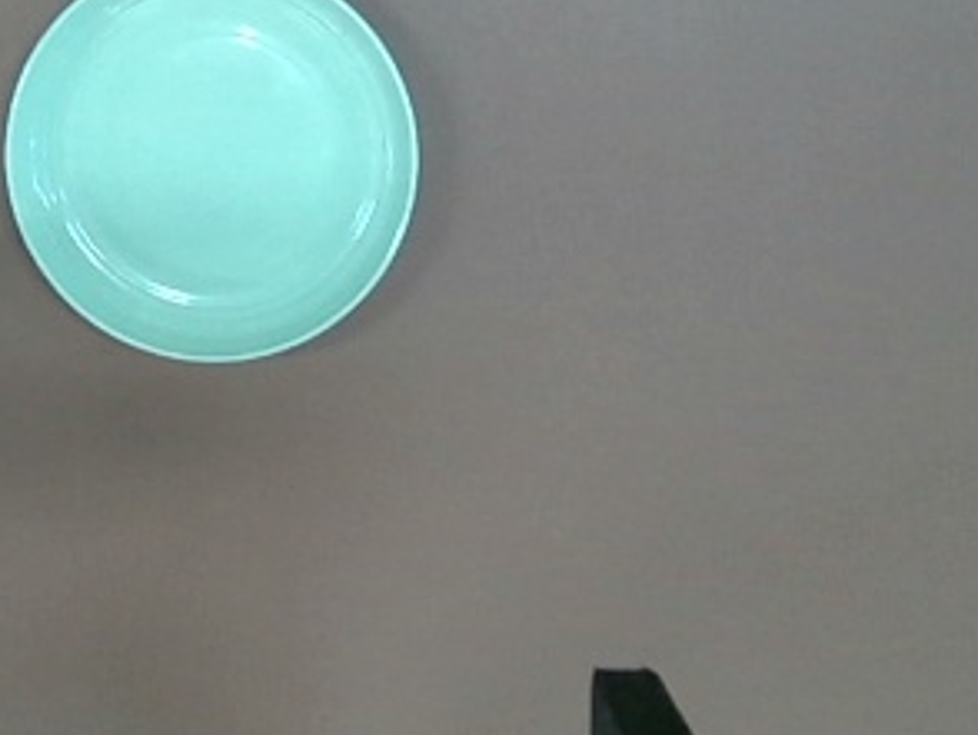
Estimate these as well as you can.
**Question:** How about the empty pale green plate seen at <211, 161>, does it exceed 90 mm across?
A: No B: Yes
**Answer:** B: Yes

